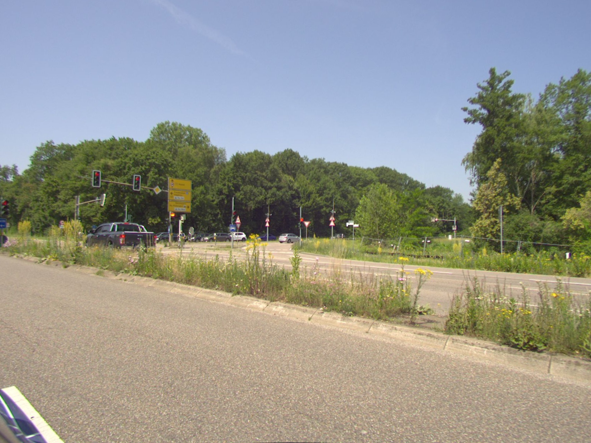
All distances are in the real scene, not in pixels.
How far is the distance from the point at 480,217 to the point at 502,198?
10.7 ft

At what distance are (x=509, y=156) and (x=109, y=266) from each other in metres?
46.4

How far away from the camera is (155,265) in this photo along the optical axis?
31.2 ft

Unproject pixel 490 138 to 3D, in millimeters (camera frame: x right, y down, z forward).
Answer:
(23260, -9609, 43878)

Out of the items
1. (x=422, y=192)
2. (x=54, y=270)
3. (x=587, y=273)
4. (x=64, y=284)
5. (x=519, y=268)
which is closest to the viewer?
(x=64, y=284)

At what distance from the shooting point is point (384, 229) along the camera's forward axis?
40.1m

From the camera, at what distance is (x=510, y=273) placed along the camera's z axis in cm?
1795

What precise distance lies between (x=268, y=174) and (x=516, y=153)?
46968mm

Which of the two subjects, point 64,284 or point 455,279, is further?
point 455,279

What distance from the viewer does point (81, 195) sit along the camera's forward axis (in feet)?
224

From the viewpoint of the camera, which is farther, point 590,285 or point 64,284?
point 590,285

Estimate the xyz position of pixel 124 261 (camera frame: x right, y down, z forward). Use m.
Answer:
(-5.00, 1.15, 10.79)

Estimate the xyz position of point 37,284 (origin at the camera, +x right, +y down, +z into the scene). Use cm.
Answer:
(-669, 158, 956)

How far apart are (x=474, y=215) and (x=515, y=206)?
10343mm

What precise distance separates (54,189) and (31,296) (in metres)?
75.1

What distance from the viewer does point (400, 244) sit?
37.7m

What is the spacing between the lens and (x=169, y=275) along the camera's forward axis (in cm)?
896

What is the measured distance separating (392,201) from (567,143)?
2768 cm

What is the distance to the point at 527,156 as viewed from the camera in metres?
41.8

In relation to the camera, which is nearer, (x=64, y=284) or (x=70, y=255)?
(x=64, y=284)

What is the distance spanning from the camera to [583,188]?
4144cm

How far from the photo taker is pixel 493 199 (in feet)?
136

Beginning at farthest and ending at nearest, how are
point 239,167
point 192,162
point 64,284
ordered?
point 239,167, point 192,162, point 64,284
